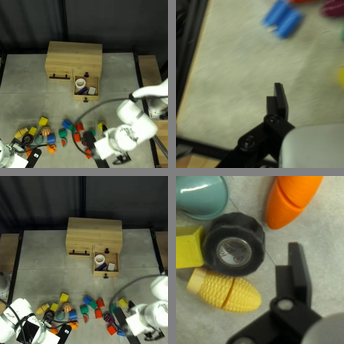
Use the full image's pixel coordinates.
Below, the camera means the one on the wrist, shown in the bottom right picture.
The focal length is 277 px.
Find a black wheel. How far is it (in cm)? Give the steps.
Location: (233, 244)
Edge pixels: (223, 273), (248, 216)
Size in pixels = √((248 - 223)² + (273 - 216)²) = 62 px
Real size ≈ 5.8 cm
Distance from the camera = focal length · real size / size in pixels = 277 · 5.8 / 62 = 25.9 cm
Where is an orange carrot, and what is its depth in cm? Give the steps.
Location: (296, 189)
Edge pixels: (276, 176), (314, 195)
Size in pixels = √((314 - 276)² + (195 - 176)²) = 42 px
Real size ≈ 3.4 cm
Distance from the camera = focal length · real size / size in pixels = 277 · 3.4 / 42 = 22.4 cm
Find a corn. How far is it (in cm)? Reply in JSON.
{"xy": [225, 291], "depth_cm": 26.7}
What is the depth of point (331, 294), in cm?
31.6
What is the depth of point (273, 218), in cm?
23.6
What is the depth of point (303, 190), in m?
0.22
